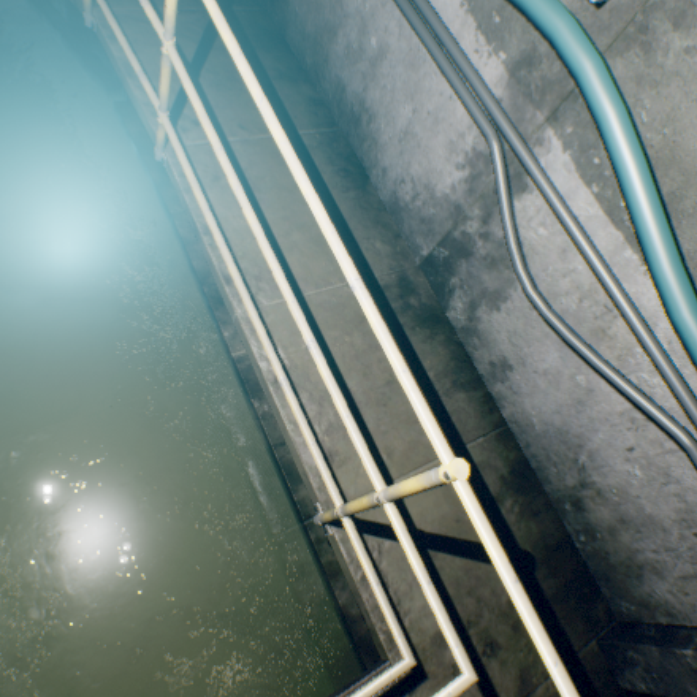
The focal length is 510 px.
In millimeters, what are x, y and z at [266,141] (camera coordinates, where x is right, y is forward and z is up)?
(-586, 3578, 1459)

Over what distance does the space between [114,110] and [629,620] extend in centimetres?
516

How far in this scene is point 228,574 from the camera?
3.24m

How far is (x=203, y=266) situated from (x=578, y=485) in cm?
290

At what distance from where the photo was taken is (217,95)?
3584 millimetres

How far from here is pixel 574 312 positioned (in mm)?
2718

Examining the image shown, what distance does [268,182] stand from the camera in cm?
343

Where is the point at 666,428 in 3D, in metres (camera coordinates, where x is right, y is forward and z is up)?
(1.41, 2.36, -0.36)

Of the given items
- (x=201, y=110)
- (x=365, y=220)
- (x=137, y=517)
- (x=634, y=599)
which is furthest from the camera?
(x=365, y=220)

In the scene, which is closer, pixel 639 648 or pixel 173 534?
pixel 639 648

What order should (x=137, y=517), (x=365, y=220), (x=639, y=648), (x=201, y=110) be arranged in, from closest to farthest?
(x=201, y=110)
(x=639, y=648)
(x=137, y=517)
(x=365, y=220)

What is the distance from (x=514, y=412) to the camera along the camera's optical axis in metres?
3.27

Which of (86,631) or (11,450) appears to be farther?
(11,450)

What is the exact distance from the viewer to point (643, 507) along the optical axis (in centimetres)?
270

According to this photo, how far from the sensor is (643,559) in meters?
2.79

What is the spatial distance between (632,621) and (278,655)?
6.89 ft

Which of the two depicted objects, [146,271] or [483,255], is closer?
[483,255]

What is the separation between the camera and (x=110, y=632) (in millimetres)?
2865

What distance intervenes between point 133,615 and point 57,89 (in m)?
4.26

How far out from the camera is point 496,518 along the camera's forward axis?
302cm

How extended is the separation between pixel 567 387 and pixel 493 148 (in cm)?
135

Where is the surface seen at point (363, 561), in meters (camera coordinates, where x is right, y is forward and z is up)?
(0.06, 2.34, -0.99)

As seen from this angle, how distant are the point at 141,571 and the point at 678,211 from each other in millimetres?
3389
